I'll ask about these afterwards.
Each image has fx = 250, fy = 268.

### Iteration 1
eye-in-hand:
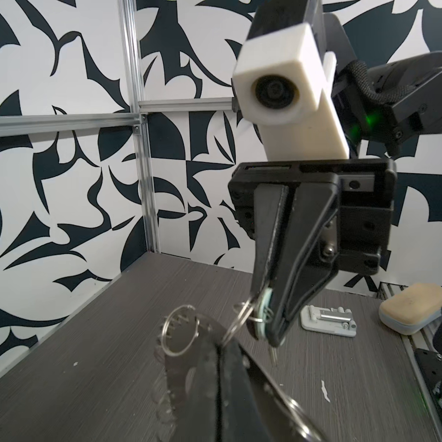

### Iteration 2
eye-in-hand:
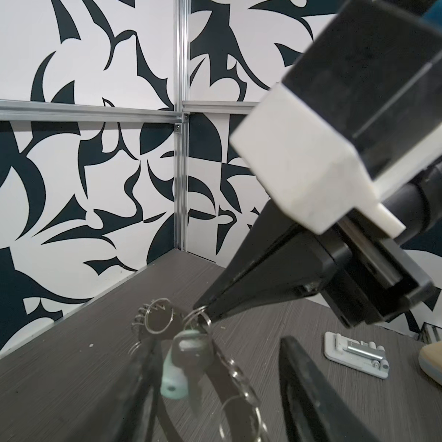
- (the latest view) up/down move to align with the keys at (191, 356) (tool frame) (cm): down 4.7
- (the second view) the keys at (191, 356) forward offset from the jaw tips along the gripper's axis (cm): 3.2
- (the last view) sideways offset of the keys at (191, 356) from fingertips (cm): left 1.4
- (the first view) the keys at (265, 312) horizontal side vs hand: right
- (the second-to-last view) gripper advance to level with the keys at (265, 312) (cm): 2.2
